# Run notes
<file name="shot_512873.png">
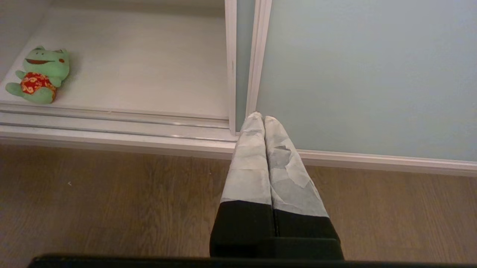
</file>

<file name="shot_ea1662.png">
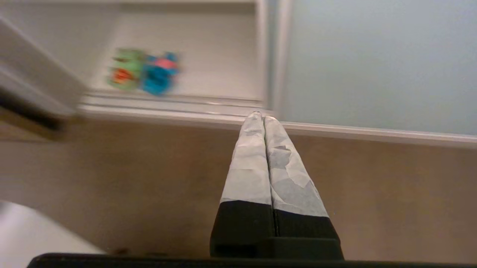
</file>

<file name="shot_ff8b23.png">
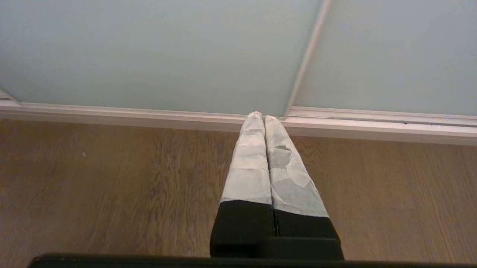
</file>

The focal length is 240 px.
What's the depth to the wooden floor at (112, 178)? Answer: It's roughly 0.733 m from the lens.
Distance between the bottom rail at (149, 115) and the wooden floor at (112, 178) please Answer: They're about 0.227 m apart.
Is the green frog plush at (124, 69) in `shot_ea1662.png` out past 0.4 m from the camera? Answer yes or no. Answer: Yes.
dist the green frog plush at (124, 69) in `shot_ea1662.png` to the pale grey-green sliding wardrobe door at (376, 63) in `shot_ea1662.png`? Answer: Roughly 0.896 m in a straight line.
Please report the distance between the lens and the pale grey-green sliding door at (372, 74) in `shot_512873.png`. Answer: The pale grey-green sliding door at (372, 74) in `shot_512873.png` sits about 0.409 m away.
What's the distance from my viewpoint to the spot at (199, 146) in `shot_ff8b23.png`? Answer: The spot at (199, 146) in `shot_ff8b23.png` sits about 0.794 m away.
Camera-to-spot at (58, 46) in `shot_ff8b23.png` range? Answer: I'd say 0.531 m.
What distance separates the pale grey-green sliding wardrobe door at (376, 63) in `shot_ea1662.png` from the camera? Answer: Somewhere near 0.562 m.
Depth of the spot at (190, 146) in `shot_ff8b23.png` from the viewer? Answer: 0.793 m.
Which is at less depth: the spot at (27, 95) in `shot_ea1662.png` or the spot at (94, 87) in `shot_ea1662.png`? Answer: The spot at (27, 95) in `shot_ea1662.png` is nearer the lens.
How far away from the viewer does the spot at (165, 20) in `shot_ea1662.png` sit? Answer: Roughly 1.137 m from the viewpoint.
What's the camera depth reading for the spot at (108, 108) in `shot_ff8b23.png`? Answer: Close to 0.768 m.
